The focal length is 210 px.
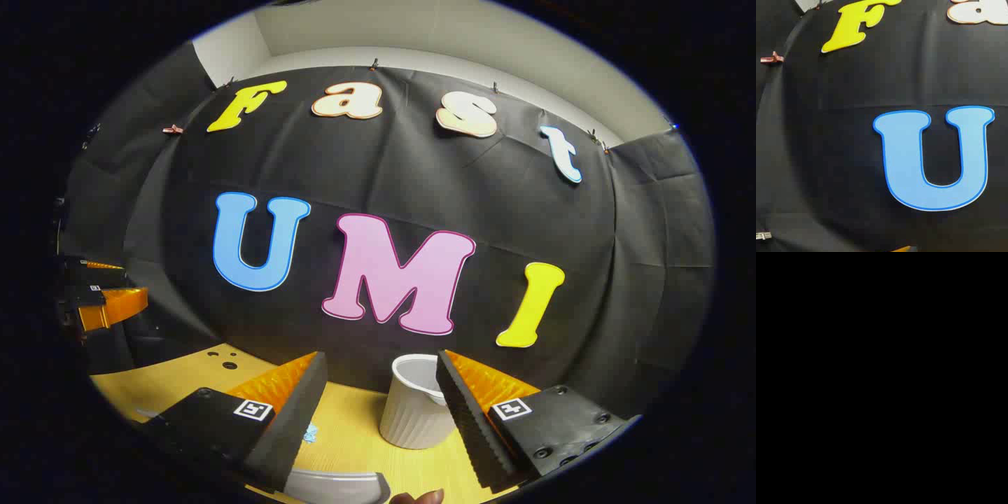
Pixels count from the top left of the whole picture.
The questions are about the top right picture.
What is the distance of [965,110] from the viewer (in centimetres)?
55.2

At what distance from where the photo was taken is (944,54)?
24.28 inches

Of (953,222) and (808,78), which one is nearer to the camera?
(953,222)

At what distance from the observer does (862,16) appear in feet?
2.702

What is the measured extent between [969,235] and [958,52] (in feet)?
2.147

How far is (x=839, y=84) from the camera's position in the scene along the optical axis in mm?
741

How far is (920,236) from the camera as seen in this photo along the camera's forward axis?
1.827 feet

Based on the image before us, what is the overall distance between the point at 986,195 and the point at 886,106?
0.427m

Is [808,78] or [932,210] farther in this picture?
[808,78]

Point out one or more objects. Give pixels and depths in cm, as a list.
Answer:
- black cloth wall [812,176]: 72.7 cm

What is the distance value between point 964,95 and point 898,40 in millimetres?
346

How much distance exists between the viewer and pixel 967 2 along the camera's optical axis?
654 mm

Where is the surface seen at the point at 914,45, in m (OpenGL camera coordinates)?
(0.087, 0.316, -0.669)

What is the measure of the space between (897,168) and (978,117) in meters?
0.291

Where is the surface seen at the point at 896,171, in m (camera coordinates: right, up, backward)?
(0.040, -0.149, -0.600)

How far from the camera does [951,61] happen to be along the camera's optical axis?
60.3cm

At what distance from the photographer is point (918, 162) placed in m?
0.578
